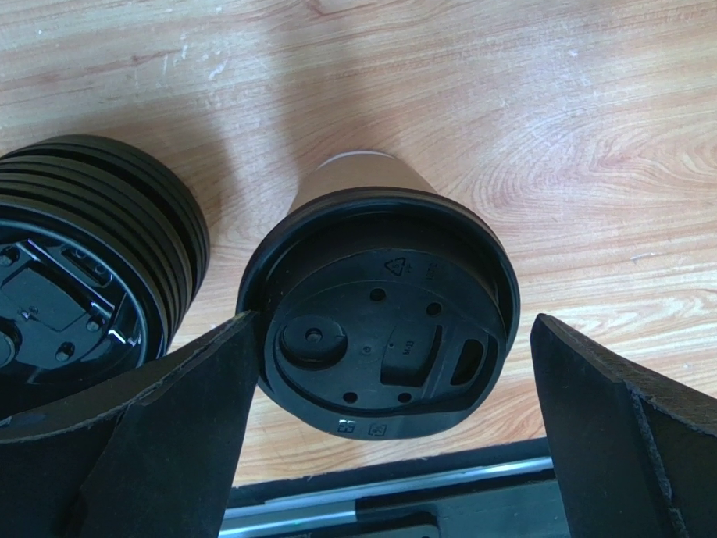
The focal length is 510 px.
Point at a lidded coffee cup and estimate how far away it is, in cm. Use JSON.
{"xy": [383, 338], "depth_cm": 13.8}
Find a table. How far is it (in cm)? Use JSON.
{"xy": [656, 151], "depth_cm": 23.6}
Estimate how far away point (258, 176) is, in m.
0.231
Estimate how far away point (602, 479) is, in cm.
9.7
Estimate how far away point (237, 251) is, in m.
0.248
